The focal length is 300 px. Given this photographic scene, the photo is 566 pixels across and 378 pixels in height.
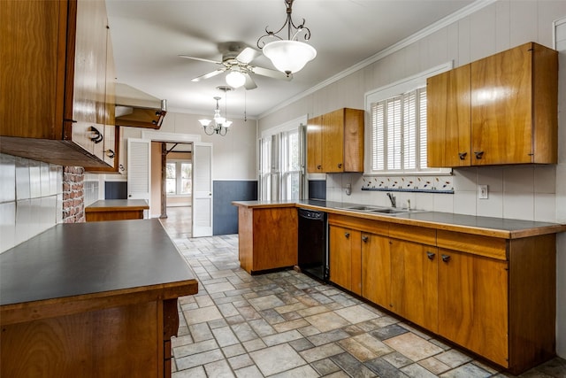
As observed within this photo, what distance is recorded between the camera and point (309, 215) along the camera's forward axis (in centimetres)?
393

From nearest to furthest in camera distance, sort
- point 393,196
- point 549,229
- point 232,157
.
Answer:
point 549,229 < point 393,196 < point 232,157

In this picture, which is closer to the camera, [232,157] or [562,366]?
[562,366]

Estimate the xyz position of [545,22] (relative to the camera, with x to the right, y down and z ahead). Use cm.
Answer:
(194, -123, 224)

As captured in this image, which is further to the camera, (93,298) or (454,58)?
(454,58)

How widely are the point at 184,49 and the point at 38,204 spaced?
2588 millimetres

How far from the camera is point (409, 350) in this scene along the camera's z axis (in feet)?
7.27

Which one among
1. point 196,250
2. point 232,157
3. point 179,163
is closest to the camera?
point 196,250

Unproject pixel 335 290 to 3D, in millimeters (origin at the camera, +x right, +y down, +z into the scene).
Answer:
(600, 1160, 3453)

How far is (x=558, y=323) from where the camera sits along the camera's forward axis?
215cm

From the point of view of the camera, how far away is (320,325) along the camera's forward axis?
8.59ft

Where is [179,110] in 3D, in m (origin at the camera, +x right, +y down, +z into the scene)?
(-2.27, -1.73, 6.67)

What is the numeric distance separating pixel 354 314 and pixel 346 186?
6.34 ft

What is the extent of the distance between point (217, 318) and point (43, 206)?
166cm

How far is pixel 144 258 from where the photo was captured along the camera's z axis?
120 cm

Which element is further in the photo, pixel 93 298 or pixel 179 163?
pixel 179 163

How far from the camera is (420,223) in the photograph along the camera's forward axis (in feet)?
7.79

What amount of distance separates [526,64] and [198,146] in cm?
598

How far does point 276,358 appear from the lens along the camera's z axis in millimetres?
2137

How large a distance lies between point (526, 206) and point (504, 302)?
87 centimetres

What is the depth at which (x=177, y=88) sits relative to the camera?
5.21 meters

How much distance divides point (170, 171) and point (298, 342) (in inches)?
464

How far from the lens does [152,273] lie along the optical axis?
101 centimetres
